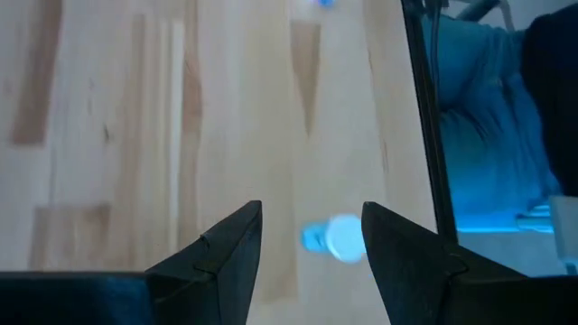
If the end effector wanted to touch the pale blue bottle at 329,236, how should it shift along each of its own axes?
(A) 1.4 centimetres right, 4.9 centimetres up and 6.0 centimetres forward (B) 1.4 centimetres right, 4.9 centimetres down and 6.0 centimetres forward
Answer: (B) 1.4 centimetres right, 4.9 centimetres down and 6.0 centimetres forward
